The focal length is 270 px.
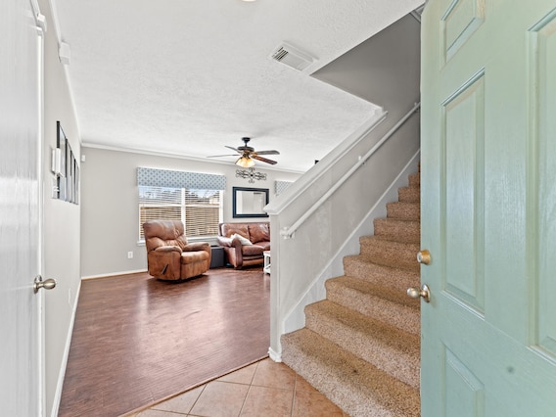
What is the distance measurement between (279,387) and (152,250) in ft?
11.4

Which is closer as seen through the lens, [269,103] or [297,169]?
[269,103]

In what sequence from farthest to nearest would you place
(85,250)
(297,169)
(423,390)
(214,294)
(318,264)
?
(297,169)
(85,250)
(214,294)
(318,264)
(423,390)

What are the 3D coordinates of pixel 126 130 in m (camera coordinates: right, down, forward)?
(-2.24, -1.15, 3.92)

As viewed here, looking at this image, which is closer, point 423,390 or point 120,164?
point 423,390

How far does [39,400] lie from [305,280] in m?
1.60

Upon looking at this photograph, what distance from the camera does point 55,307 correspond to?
161 cm

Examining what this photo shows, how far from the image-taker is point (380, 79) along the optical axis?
2913mm

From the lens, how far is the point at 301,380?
1.77 metres

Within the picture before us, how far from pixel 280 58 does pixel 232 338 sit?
2.42m

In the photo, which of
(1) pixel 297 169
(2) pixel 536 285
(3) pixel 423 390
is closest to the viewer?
(2) pixel 536 285

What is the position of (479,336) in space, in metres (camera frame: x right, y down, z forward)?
(0.48, 0.31, 0.65)

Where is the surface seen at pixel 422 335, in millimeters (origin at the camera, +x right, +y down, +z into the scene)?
(518, 456, 975)

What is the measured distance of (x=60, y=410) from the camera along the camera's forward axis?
1.54 metres

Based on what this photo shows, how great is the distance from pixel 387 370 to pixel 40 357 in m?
1.67

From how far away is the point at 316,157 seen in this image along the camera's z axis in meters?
6.22

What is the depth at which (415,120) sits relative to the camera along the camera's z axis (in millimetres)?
3040

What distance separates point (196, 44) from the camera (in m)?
1.93

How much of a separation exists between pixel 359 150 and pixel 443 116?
1.70 meters

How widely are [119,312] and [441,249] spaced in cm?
338

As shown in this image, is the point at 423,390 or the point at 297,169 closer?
the point at 423,390

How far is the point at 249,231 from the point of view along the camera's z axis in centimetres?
631

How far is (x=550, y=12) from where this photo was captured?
46 centimetres
